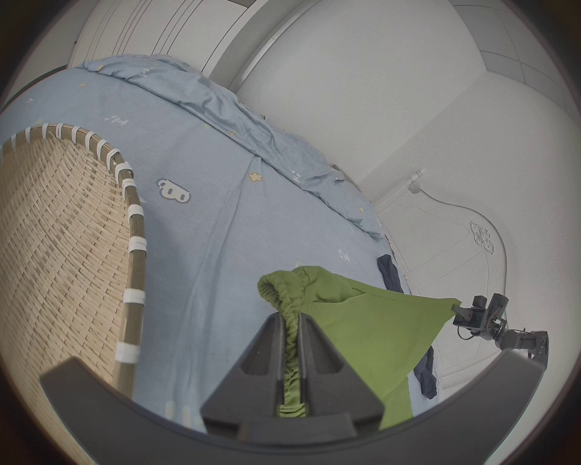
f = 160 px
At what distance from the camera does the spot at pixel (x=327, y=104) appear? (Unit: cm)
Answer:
110.4 centimetres
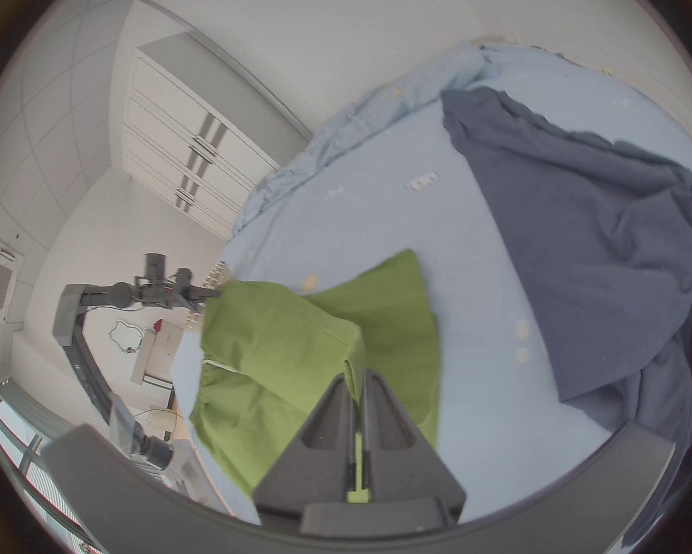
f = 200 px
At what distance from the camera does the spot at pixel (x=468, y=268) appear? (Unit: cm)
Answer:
16.6 centimetres
